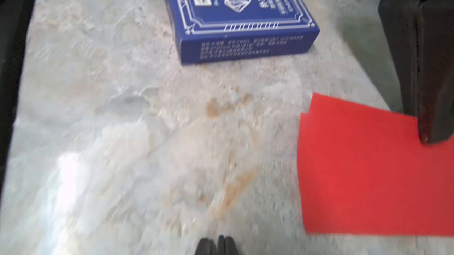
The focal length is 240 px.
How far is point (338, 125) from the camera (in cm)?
14.0
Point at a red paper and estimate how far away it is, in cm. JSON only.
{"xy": [381, 184], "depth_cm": 12.6}
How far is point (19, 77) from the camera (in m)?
0.134
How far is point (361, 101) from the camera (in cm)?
15.5
